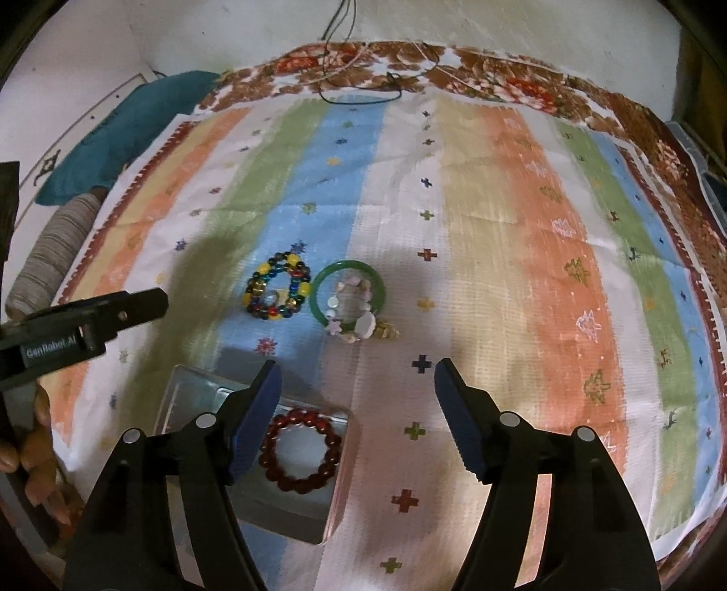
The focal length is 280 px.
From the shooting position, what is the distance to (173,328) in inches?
10.34

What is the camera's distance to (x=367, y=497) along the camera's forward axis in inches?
6.88

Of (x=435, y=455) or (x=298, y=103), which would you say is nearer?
(x=435, y=455)

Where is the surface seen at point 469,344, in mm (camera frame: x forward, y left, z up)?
(232, -94, -42)

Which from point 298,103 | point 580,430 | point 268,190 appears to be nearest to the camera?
point 580,430

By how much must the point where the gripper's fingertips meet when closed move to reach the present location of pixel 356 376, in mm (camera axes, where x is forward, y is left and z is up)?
(102, 7, -30)

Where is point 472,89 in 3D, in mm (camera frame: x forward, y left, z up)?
(507, -268, 510)

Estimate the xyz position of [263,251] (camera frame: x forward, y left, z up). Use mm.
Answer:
(310, 116, 53)

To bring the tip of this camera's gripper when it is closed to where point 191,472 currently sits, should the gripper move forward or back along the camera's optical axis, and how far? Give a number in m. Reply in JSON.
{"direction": "back", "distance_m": 0.077}

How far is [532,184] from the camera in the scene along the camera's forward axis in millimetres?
333

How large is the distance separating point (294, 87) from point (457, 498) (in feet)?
2.819

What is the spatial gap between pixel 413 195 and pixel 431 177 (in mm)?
49

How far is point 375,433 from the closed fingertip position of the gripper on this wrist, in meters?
0.105

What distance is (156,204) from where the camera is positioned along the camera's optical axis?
15.53 inches

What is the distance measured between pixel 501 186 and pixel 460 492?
0.362 meters

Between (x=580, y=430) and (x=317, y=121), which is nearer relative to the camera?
(x=580, y=430)

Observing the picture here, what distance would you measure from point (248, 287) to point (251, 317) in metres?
0.037

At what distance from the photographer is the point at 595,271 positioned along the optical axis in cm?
25.8

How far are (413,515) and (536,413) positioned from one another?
0.134m

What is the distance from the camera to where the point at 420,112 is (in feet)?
1.457

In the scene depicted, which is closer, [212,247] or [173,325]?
[173,325]

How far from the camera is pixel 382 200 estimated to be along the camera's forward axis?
1.067ft

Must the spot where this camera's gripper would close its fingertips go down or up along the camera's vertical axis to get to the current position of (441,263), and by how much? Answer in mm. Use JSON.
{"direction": "up", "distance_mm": 70}

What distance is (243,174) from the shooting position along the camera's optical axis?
39.5 cm

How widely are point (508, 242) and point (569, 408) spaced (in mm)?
190

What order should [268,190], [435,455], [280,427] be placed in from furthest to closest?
[268,190] > [280,427] > [435,455]

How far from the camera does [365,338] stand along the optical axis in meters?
0.234
